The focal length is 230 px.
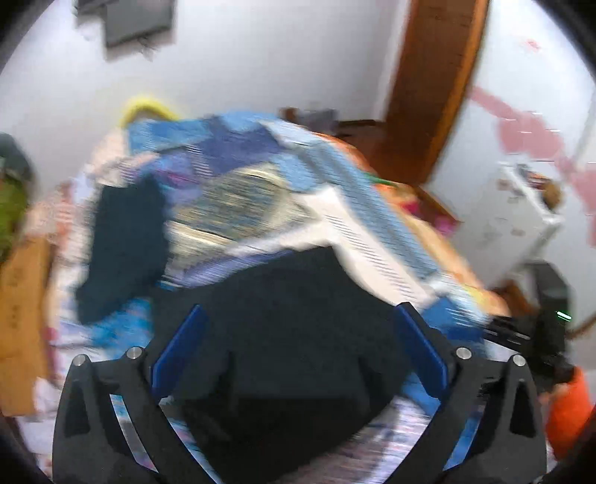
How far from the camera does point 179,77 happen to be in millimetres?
951

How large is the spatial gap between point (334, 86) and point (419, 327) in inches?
80.94

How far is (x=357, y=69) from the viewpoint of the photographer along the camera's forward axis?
5.126 feet

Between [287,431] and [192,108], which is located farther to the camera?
[192,108]

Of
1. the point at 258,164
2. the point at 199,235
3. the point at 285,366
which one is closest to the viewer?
the point at 285,366

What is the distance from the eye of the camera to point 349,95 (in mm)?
1766

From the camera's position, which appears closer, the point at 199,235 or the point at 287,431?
the point at 287,431

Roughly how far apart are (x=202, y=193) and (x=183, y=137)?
0.306 meters

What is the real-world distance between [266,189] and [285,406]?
14.19 inches

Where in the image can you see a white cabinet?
[518, 220]

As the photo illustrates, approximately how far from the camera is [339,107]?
1.837 meters

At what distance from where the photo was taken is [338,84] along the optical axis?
1617mm

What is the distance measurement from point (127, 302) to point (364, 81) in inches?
91.41

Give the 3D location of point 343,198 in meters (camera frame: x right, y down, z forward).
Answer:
(0.092, -0.086, 0.462)

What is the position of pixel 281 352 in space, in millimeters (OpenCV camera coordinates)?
(-16, 109, 204)

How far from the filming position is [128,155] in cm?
46.1

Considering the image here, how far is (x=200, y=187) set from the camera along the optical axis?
44.5 centimetres

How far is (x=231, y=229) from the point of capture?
0.361m
